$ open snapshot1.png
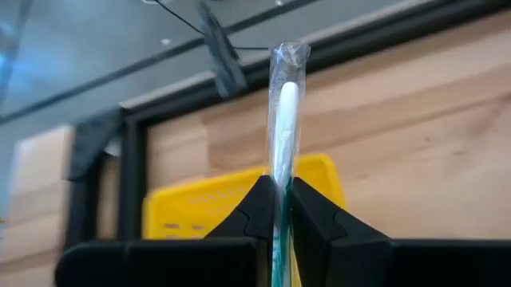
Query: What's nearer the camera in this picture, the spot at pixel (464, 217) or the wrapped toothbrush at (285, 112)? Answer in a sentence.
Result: In the comparison between the spot at pixel (464, 217) and the wrapped toothbrush at (285, 112), the closer to the camera is the wrapped toothbrush at (285, 112).
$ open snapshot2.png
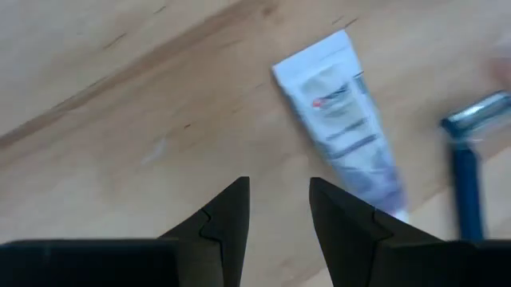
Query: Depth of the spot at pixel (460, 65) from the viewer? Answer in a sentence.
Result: Looking through the camera, the spot at pixel (460, 65) is about 13.0cm away.
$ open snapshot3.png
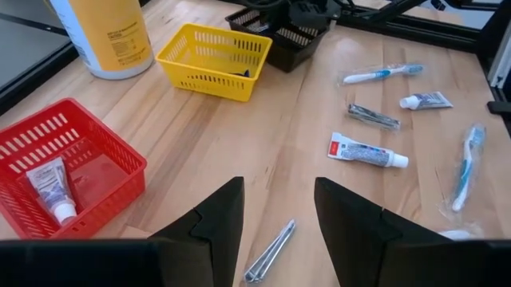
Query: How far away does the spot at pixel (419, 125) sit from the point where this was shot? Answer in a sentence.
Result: Seen from the camera, the spot at pixel (419, 125) lies at a depth of 39.8cm.
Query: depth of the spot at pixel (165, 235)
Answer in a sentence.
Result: The spot at pixel (165, 235) sits 6.2cm from the camera.
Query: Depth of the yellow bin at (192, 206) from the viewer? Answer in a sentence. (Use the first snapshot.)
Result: The yellow bin at (192, 206) has a depth from the camera of 16.7cm.
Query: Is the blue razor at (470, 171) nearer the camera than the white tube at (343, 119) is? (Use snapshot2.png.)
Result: no
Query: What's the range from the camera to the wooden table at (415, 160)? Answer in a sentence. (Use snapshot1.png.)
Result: The wooden table at (415, 160) is at a depth of 17.2cm.
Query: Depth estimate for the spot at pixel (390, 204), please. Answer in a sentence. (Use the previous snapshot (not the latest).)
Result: The spot at pixel (390, 204) is at a depth of 11.8cm.
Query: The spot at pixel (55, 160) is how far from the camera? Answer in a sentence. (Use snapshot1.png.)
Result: The distance between the lens and the spot at pixel (55, 160) is 27.2cm.
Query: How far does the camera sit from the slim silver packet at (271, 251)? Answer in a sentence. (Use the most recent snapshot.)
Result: From where the picture was taken, the slim silver packet at (271, 251) is about 26.1cm away.
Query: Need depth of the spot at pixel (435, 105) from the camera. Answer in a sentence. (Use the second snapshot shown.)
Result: Looking through the camera, the spot at pixel (435, 105) is about 13.3cm away.
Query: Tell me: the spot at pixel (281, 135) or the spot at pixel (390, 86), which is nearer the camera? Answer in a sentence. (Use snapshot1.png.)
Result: Looking at the spot at pixel (281, 135) and the spot at pixel (390, 86), what sits nearer the lens is the spot at pixel (281, 135).
